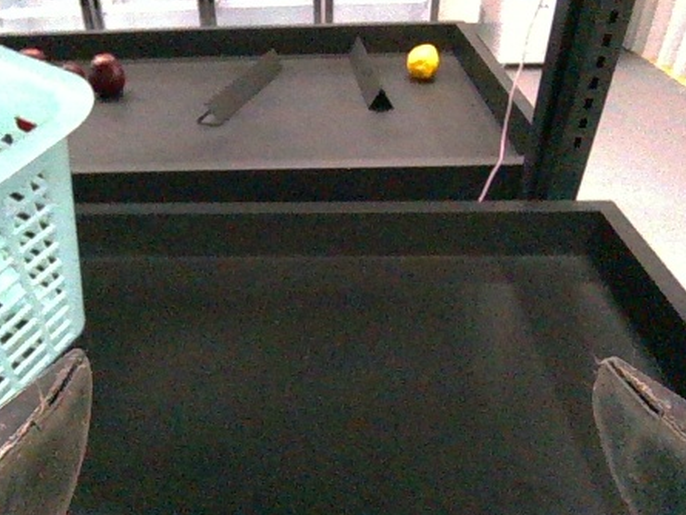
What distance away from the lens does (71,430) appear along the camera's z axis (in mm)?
88

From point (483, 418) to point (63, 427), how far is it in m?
0.561

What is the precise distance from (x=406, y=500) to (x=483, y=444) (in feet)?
0.321

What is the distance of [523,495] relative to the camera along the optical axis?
0.528m

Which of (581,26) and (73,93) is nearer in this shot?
(73,93)

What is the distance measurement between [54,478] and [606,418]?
84 millimetres

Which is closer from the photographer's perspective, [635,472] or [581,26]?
[635,472]

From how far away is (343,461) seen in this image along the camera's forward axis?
55.3 cm

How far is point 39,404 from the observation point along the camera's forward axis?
80 mm

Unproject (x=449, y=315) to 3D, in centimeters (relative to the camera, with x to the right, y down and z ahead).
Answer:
(12.2, 6.6, 72.4)

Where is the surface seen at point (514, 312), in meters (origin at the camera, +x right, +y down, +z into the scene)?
(0.198, 0.063, 0.735)

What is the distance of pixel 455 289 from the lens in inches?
30.07

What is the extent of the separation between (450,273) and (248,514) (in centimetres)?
40.3

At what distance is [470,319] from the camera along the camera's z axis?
0.721 metres

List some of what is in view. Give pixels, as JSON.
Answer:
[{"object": "table", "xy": [307, 324]}]

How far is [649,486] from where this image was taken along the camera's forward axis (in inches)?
3.56

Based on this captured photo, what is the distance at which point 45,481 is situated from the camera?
8.0 cm
